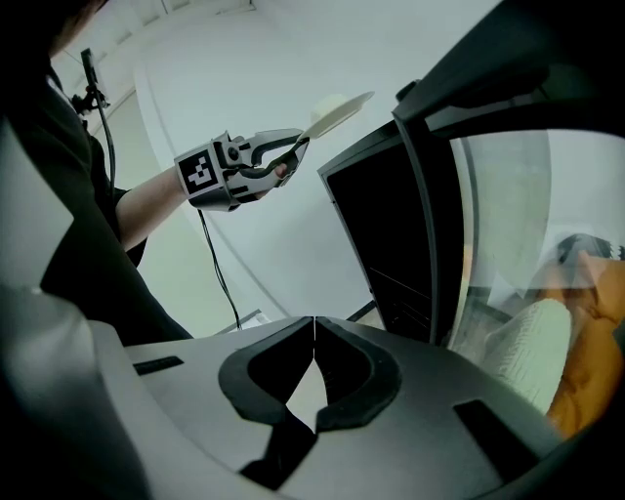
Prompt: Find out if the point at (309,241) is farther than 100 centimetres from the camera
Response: No.

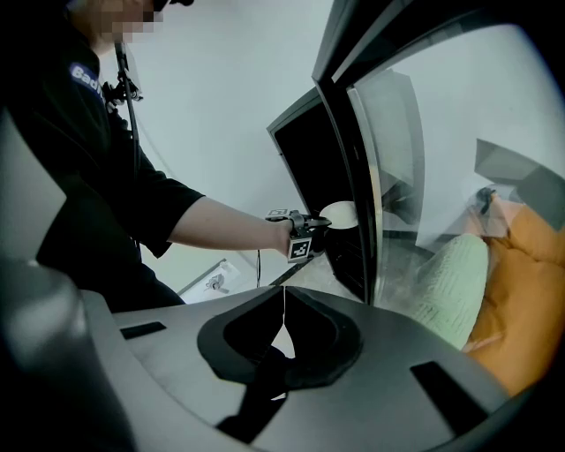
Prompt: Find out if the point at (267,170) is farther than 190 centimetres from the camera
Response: No.

